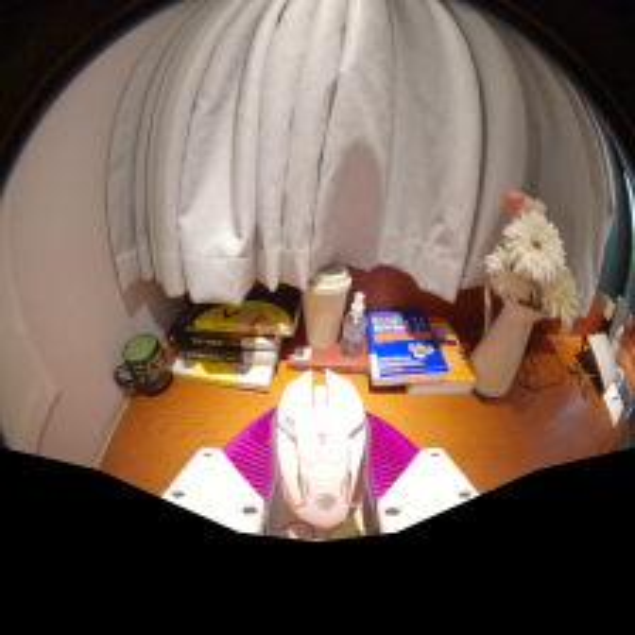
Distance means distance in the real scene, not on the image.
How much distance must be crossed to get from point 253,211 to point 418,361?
0.374 meters

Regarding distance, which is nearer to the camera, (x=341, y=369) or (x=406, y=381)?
(x=406, y=381)

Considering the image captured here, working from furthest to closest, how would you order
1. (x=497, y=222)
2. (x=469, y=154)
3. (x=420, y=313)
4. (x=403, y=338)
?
(x=420, y=313)
(x=403, y=338)
(x=497, y=222)
(x=469, y=154)

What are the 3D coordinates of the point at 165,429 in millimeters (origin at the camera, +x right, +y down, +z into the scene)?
(-270, 200, 344)

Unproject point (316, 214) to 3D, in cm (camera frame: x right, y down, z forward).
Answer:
(-0.3, -14.3, 32.5)

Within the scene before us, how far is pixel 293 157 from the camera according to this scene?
26.9cm

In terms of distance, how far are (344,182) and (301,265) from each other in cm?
13.6

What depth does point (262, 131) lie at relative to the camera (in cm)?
24.0

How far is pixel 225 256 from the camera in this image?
299 mm

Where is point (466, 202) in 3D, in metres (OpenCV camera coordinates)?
(0.217, -0.167, 0.286)

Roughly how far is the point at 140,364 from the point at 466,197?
0.596 m

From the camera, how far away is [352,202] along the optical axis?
353 millimetres

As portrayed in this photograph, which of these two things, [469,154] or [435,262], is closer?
[469,154]

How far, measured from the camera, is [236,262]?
0.302 meters

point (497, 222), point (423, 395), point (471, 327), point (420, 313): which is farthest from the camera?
point (471, 327)

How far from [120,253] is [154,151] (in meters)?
0.191

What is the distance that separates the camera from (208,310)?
507 millimetres

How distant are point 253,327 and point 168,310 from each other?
0.264 meters

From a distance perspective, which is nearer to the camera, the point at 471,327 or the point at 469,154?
the point at 469,154

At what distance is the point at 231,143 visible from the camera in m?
0.257

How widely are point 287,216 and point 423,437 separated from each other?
0.407 meters

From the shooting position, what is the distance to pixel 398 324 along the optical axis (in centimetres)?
53.3

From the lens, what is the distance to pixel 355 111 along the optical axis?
0.795 feet
